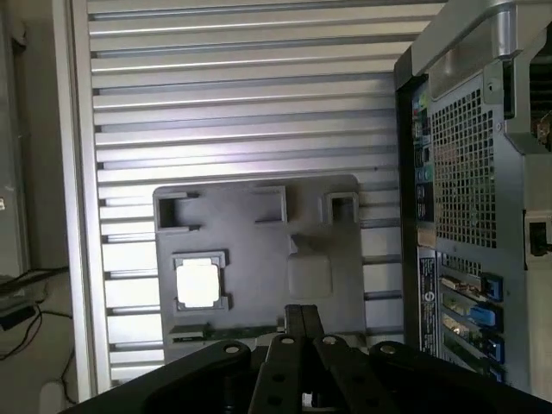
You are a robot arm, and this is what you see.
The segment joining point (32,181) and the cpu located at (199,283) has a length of 112 cm.
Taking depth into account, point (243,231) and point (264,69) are 17 cm apart.
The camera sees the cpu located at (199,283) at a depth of 34 cm.
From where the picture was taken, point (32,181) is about 115 cm away.
